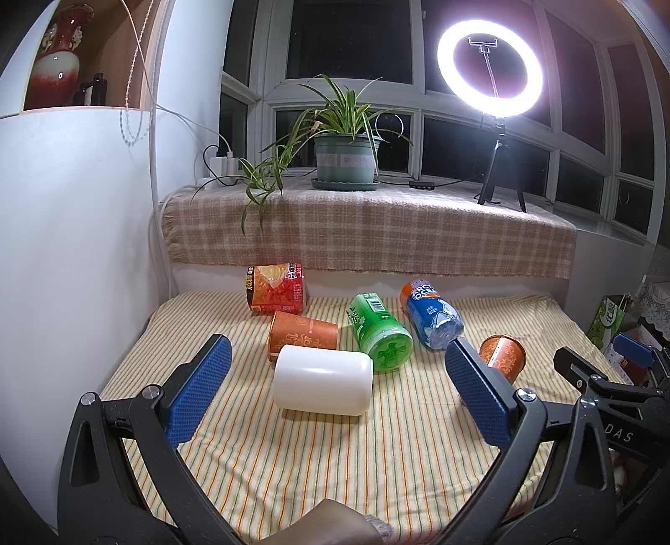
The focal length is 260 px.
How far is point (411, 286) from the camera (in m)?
0.431
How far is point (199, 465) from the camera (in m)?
0.171
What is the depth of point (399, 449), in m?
0.211
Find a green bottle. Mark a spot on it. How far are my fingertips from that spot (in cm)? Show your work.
Where the fingertips would meet: pixel (335, 332), depth ≈ 13.1 cm
Green bottle: pixel (382, 337), depth ≈ 29.9 cm
Ahead = object depth − fingertip depth = 29.9 − 13.1 = 16.8 cm
Right of the fingertips ≈ 5.7 cm
Down from the fingertips ≈ 5.2 cm
Straight-line distance = √(ahead² + right² + down²) = √(16.8² + 5.7² + 5.2²) = 18.5 cm
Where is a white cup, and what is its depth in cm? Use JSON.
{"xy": [313, 379], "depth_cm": 23.4}
